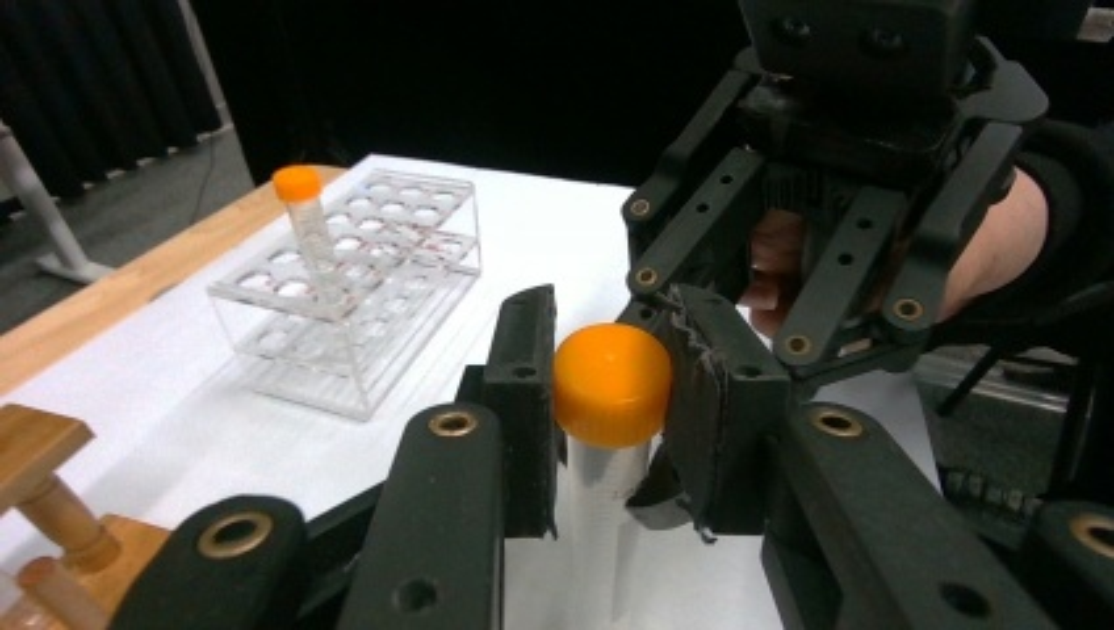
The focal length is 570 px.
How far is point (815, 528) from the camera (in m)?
0.059
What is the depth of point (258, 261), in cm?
30.9
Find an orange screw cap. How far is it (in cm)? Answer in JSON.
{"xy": [613, 371], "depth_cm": 8.9}
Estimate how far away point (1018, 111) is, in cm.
12.6
